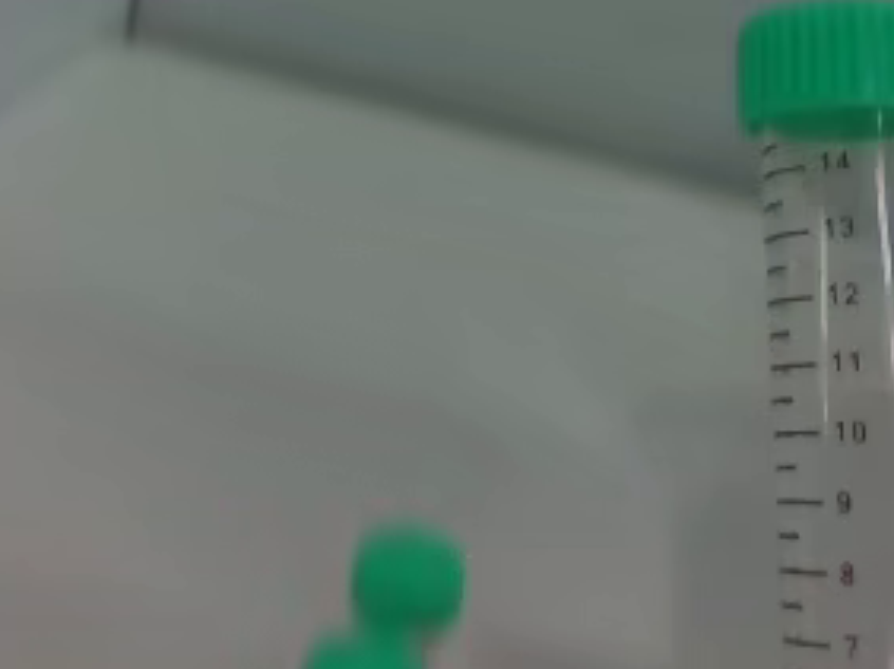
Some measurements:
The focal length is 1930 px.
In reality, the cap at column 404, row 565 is 2.0 cm wide.
